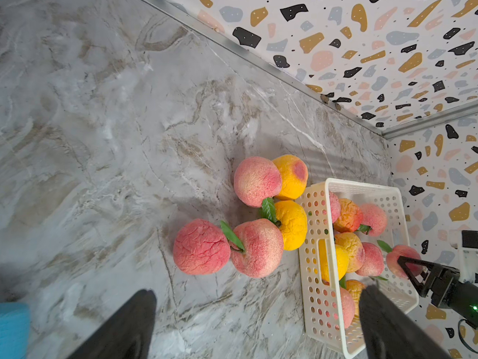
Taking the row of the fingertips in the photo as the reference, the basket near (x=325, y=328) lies below it.
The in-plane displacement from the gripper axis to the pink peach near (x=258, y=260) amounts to 1 mm right and 150 mm down.
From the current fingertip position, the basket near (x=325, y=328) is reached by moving 107 mm right, 303 mm down and 168 mm forward.
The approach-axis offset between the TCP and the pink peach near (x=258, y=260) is 154 mm.
